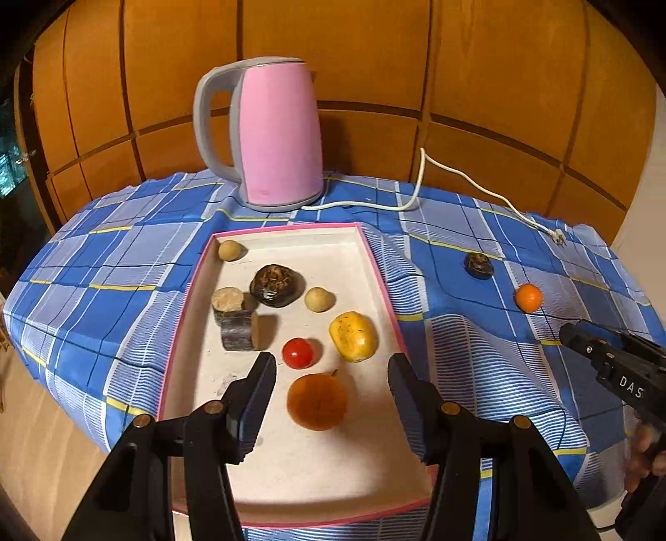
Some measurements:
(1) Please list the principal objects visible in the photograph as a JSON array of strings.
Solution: ["electric kettle", "power cord", "tray", "large round orange fruit", "small round orange fruit", "yellow fruit", "small round red item", "dark wrinkled items", "small round tan items", "short cylindrical items", "black robotic grippers"]
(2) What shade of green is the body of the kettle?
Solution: It is pink, not green.
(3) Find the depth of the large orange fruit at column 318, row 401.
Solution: 15.4cm
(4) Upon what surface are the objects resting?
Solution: A table covered with a blue patterned cloth.
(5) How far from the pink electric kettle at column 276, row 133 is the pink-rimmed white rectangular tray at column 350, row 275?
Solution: 22.4cm
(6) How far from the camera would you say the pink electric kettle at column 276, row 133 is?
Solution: 30.2cm
